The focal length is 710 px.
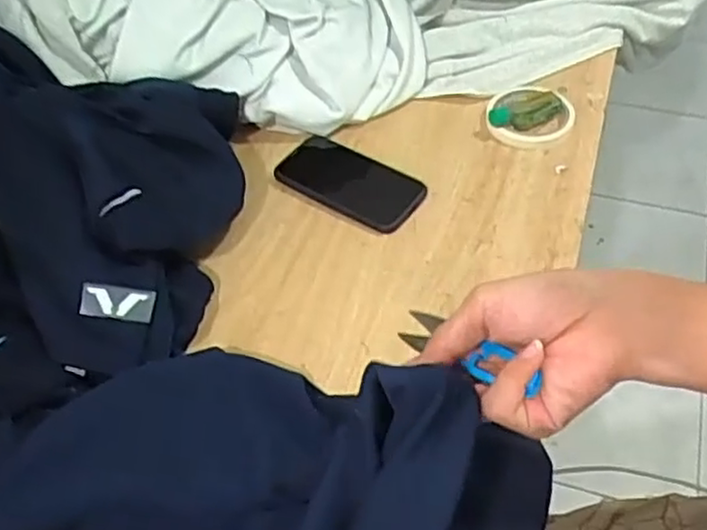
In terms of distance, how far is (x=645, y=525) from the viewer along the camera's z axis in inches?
19.67

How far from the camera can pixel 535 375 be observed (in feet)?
1.282

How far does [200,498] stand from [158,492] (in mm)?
30

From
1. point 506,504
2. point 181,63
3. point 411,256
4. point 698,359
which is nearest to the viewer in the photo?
point 698,359

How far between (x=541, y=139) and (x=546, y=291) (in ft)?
1.371

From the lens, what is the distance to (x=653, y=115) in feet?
6.553

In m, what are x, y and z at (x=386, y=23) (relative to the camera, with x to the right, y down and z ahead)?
(0.039, -0.280, 0.822)

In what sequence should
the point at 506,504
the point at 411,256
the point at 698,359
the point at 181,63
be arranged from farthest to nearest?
the point at 181,63 → the point at 411,256 → the point at 506,504 → the point at 698,359

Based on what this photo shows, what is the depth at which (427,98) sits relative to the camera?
32.56 inches

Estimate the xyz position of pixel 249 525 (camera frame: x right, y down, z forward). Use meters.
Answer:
(-0.067, 0.169, 0.464)

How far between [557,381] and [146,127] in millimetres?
461

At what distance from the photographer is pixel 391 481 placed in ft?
1.175

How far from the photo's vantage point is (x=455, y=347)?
41.2cm

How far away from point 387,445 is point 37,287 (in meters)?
0.349

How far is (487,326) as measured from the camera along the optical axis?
40.3cm

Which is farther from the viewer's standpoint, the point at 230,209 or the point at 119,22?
the point at 119,22

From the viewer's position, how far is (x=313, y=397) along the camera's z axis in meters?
0.566

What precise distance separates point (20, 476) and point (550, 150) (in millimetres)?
582

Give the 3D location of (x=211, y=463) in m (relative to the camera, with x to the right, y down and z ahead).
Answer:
(-0.106, 0.149, 0.536)

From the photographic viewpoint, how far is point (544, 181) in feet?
2.391

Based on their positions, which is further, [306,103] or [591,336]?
[306,103]

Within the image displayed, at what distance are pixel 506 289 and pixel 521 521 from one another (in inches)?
7.15

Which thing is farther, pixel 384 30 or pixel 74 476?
pixel 384 30
